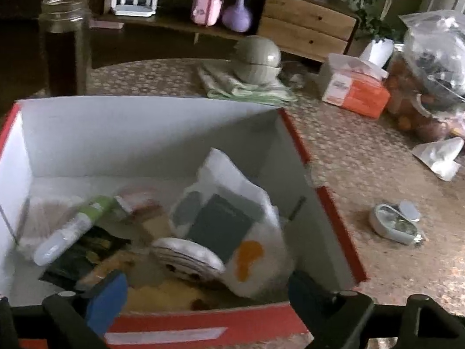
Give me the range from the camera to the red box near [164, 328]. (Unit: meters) I'd estimate 0.193 meters.
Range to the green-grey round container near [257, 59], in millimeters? About 516 millimeters from the camera.
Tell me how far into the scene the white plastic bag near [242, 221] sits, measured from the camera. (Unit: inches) About 10.2 inches.
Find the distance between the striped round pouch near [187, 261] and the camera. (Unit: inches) It's about 9.0 inches away.
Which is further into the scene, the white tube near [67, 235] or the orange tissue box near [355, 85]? It would be the orange tissue box.
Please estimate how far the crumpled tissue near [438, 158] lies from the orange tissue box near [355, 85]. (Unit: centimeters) ~22.4 centimeters
